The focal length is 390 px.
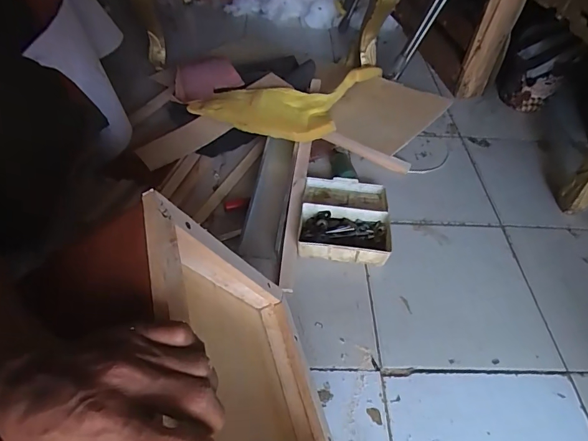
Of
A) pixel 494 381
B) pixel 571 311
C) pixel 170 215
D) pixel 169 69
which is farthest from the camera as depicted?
pixel 169 69

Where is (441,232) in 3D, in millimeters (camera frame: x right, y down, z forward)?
(302, 25, 795)

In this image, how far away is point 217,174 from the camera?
0.845 meters

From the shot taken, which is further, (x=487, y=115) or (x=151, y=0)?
(x=487, y=115)

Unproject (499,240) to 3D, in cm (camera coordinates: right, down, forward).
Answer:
(41.4, 4.1, 78.3)

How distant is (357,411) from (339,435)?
0.136 ft

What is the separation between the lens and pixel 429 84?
1.269 meters

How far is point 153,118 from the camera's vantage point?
0.941m

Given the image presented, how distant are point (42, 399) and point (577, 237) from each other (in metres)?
0.944

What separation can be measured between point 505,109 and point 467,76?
0.496 feet

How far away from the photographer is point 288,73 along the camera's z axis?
1045 mm

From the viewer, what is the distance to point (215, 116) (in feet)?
2.773

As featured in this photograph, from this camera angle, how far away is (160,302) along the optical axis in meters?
0.293

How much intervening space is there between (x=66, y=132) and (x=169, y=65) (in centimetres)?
40.7

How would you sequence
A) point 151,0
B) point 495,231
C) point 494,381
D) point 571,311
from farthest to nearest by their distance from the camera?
point 151,0 > point 495,231 > point 571,311 > point 494,381

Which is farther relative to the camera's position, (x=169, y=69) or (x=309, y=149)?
(x=169, y=69)

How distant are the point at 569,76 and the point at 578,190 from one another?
0.398 m

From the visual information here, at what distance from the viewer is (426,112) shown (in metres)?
1.006

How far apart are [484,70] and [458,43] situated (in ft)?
0.710

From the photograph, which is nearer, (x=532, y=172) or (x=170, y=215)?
(x=170, y=215)

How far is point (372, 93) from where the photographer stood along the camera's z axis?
1017mm

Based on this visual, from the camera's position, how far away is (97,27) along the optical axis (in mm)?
612

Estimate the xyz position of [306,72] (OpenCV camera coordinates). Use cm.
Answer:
(3.4, -39.4, 103.7)
